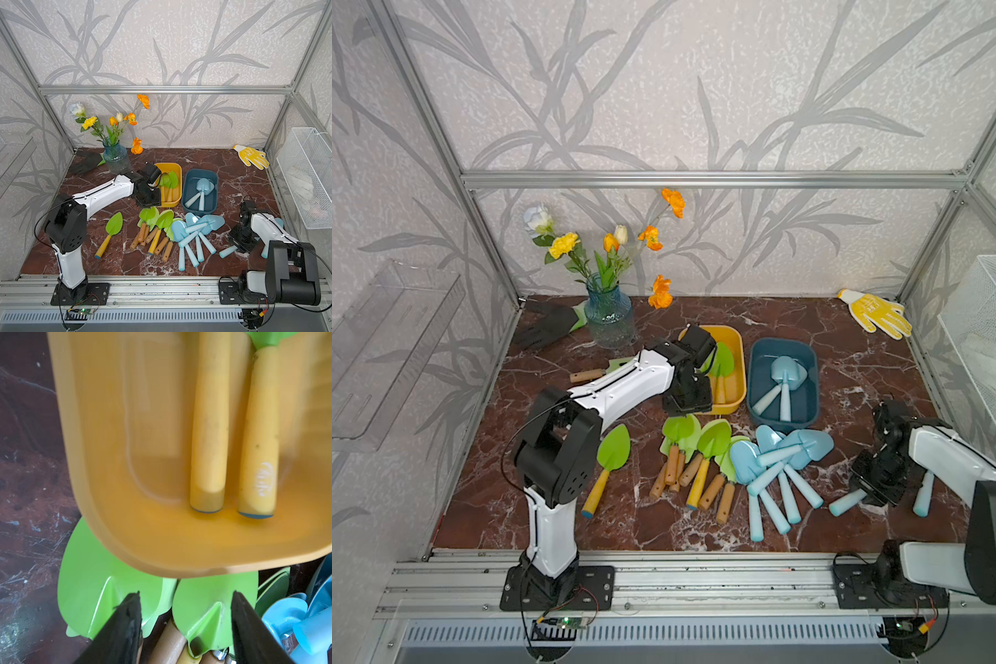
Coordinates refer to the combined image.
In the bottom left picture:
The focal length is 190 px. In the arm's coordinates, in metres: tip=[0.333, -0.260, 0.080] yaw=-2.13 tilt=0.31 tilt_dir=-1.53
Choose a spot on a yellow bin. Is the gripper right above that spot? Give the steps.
Yellow bin: pixel (179, 550)
Spot straight below the gripper: (164, 538)
Offset right in the image ≈ 0.000 m
Offset up in the image ≈ 0.020 m, ignoring height (the point only appears below the landing spot because of the viewpoint)
Image right, in the arm's axes = (cos(yaw), sin(yaw)) = (cos(-2.13), sin(-2.13)) = (-0.531, -0.848)
Image up, in the arm's axes = (-sin(yaw), cos(yaw)) = (0.848, -0.531)
Move = offset right × image right + offset up × image up = 0.000 × (-0.531, -0.848) + 0.020 × (0.848, -0.531) = (0.017, -0.011) m
New position = tip + move = (0.333, -0.260) + (0.017, -0.011) = (0.350, -0.271) m
Distance to move = √(0.017² + (-0.011)²) = 0.02025 m
Lined up (within 0.02 m)? 0.02025 ≥ 0.02, so no
